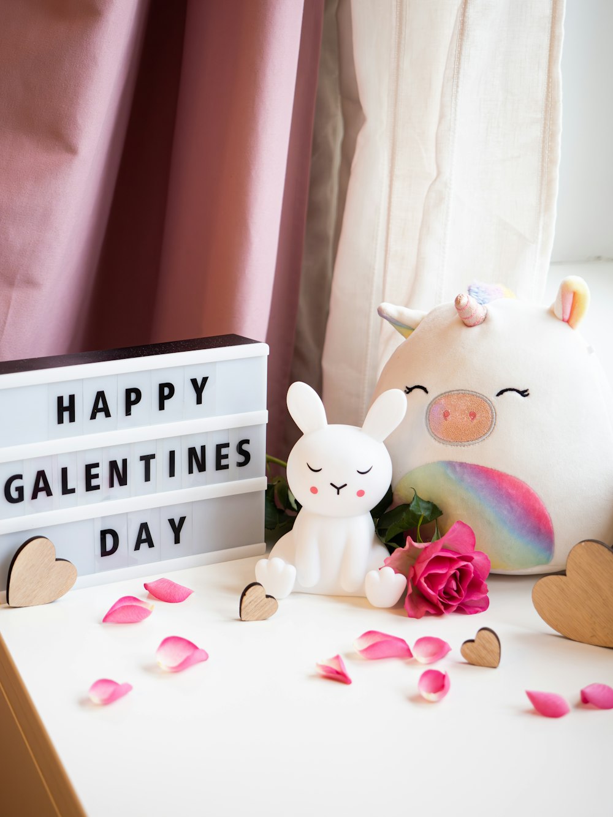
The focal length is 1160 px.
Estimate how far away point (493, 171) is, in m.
1.004
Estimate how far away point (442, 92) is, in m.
0.990
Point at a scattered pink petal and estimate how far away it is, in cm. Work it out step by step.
Position in the image: (382, 645)
Opposite edges: (353, 642), (411, 650)
Size in the image = √((411 - 353)² + (650 - 642)²) = 59 px
Real size ≈ 4.1 cm
Depth = focal length · real size / size in the image = 1160 · 4.1 / 59 = 80.6 cm
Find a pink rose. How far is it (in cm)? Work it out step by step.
Position in the image: (443, 574)
Opposite edges: (386, 564), (487, 574)
Size in the image = √((487 - 386)² + (574 - 564)²) = 101 px
Real size ≈ 7.6 cm
Depth = focal length · real size / size in the image = 1160 · 7.6 / 101 = 87.3 cm
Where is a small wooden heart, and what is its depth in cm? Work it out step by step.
Position in the image: (38, 574)
Opposite edges: (9, 606), (55, 548)
Size in the image = √((55 - 9)² + (606 - 548)²) = 74 px
Real size ≈ 5.5 cm
Depth = focal length · real size / size in the image = 1160 · 5.5 / 74 = 86.2 cm
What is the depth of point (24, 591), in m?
0.864
